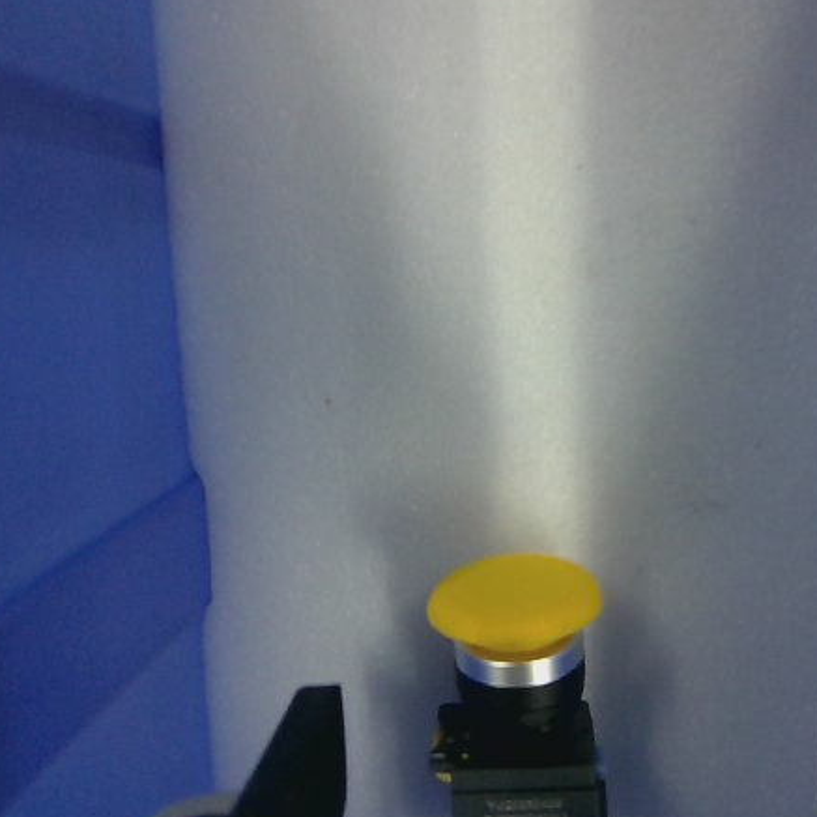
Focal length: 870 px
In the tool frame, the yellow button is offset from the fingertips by 1.3 centimeters to the left, 0.6 centimeters up and 3.9 centimeters forward.
